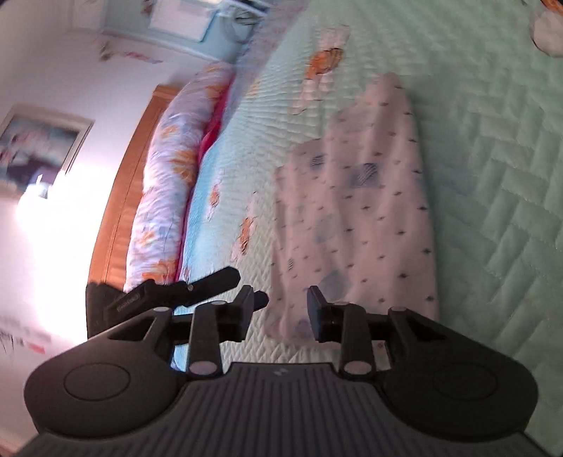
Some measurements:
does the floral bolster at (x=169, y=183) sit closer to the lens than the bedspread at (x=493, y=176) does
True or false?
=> False.
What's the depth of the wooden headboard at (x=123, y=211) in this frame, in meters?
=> Approximately 1.332 meters.
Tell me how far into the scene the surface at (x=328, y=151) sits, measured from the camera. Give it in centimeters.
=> Approximately 25.4 centimeters.
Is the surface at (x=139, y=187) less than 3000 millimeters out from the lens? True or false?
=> True.
